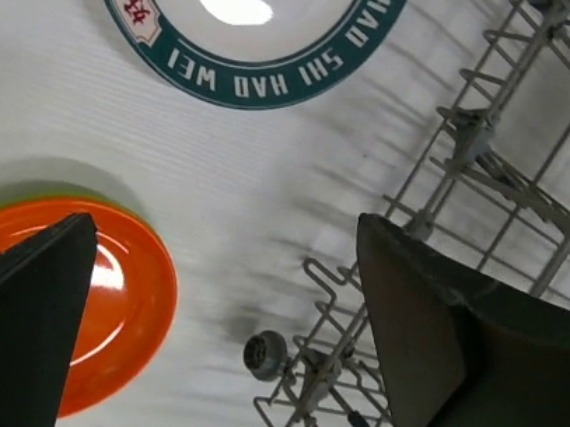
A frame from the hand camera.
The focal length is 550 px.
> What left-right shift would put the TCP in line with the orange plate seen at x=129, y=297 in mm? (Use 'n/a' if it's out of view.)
Probably 66 millimeters left.
